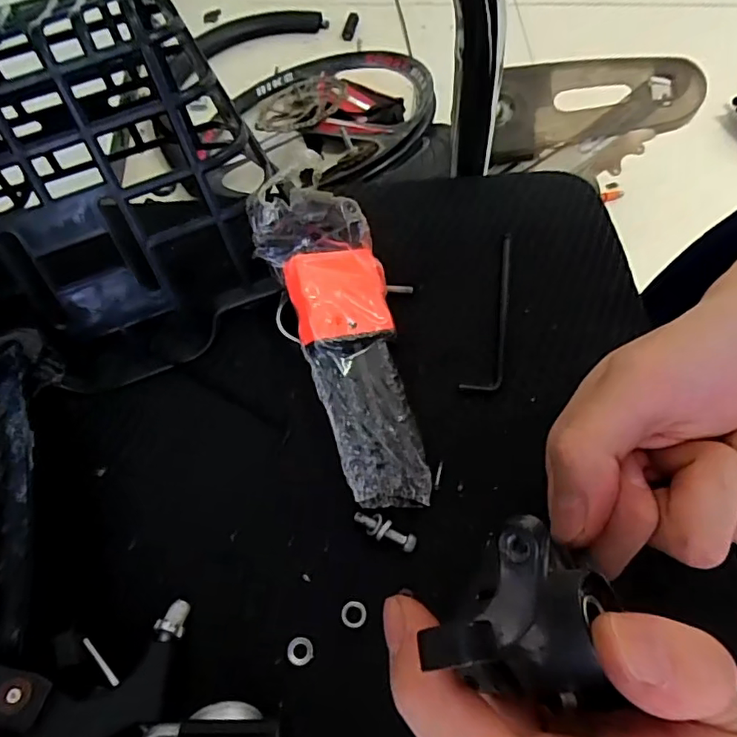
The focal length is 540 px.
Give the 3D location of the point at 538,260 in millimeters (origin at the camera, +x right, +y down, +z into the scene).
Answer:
(108, -68, 347)

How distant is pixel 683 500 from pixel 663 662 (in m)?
0.06

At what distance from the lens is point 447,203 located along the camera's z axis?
366 mm

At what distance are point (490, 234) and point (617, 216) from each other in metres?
0.75

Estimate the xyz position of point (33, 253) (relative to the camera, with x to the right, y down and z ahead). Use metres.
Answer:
(-0.166, -0.057, 0.270)

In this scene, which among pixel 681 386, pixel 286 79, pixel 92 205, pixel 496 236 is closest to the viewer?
pixel 681 386

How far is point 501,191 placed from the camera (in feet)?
1.21

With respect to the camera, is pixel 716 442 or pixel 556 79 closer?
pixel 716 442

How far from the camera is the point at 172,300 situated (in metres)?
0.30

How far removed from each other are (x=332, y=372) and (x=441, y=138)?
0.57m

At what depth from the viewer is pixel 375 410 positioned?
0.29 metres

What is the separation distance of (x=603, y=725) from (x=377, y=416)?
6.91 inches

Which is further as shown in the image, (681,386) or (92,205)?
(92,205)

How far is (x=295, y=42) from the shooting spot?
1.08m

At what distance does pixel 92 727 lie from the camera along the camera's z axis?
0.709ft

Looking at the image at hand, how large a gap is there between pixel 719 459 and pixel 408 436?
0.477ft

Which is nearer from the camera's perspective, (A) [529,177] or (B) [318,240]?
(B) [318,240]

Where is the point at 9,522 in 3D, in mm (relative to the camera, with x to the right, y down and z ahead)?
(-166, 71, 249)

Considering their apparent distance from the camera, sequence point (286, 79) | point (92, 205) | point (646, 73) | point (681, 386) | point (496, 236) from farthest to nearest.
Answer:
point (286, 79), point (646, 73), point (496, 236), point (92, 205), point (681, 386)

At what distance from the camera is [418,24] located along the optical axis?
1149 millimetres

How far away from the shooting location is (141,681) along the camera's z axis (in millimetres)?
229

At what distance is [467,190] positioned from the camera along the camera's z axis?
1.221 ft

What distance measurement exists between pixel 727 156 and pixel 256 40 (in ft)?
2.92
